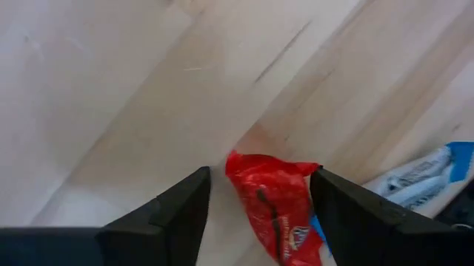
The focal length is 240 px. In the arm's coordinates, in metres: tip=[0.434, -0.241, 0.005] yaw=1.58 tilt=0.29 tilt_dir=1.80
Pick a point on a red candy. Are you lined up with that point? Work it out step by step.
Red candy: pixel (274, 203)
Spot straight below the gripper: (261, 177)
Error right in the picture ≈ -0.002 m
Error up in the picture ≈ -0.002 m
Picture right, in the arm's axes = (cos(yaw), sin(yaw)) = (cos(1.58), sin(1.58)) = (-0.009, 1.000)
Picture up, in the arm's axes = (-sin(yaw), cos(yaw)) = (-1.000, -0.009)
Move = error right × picture right + error up × picture up = -0.002 × (-0.009, 1.000) + (-0.002) × (-1.000, -0.009) = (0.002, -0.002) m
Goal = tip + move = (0.434, -0.241) + (0.002, -0.002) = (0.436, -0.243) m
Distance to move = √(0.002² + (-0.002)²) = 0.003 m
Lined up (within 0.02 m)? 0.003 < 0.02, so yes
